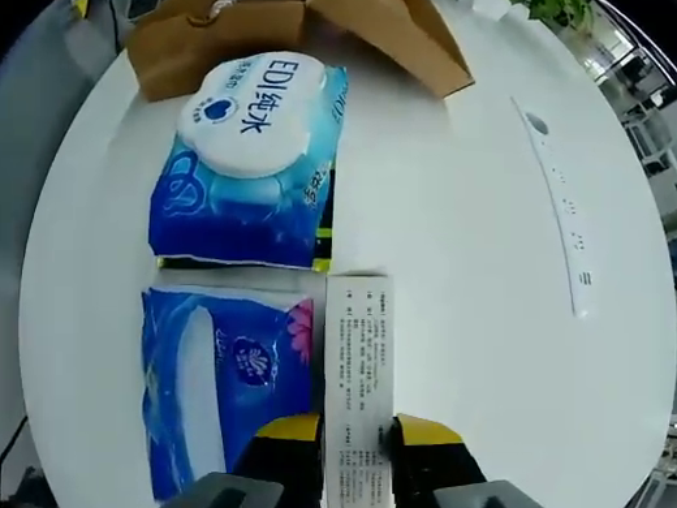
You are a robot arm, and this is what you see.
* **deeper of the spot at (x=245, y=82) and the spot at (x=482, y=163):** the spot at (x=482, y=163)
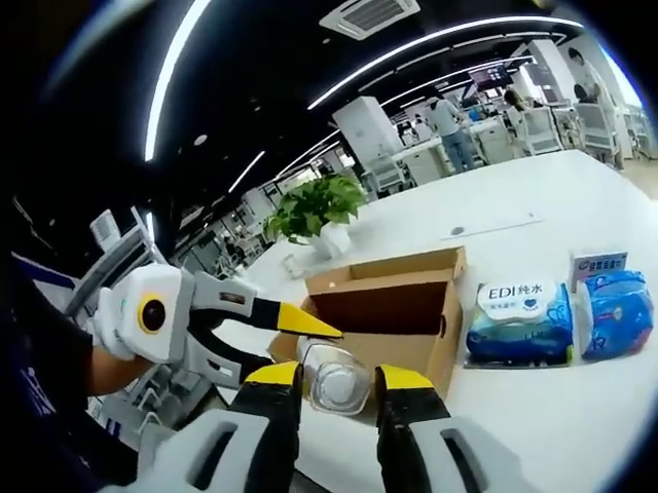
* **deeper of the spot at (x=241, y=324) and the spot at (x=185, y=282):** the spot at (x=241, y=324)
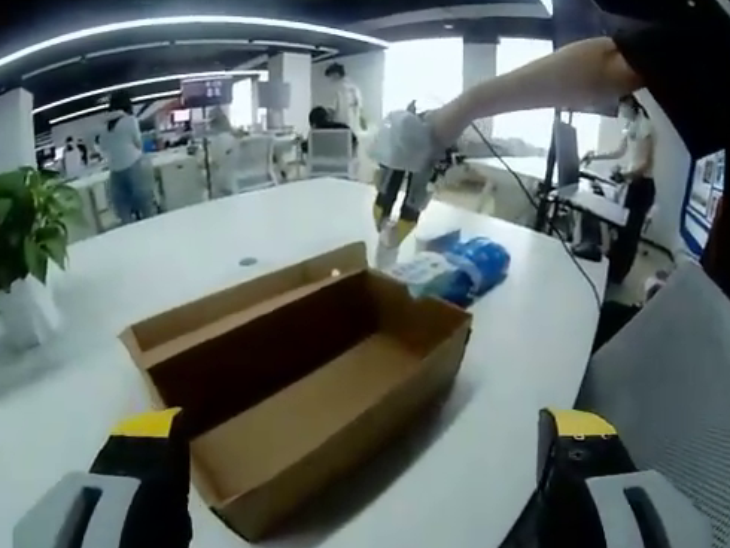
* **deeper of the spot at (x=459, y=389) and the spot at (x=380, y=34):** the spot at (x=380, y=34)
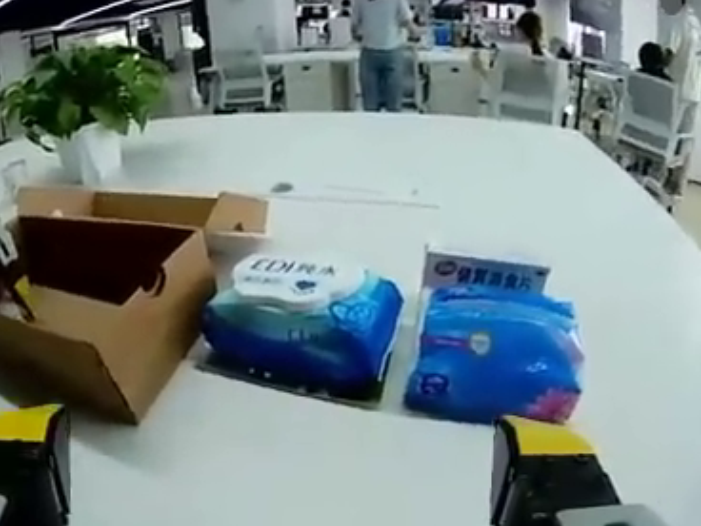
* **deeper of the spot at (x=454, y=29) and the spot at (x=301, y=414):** the spot at (x=454, y=29)
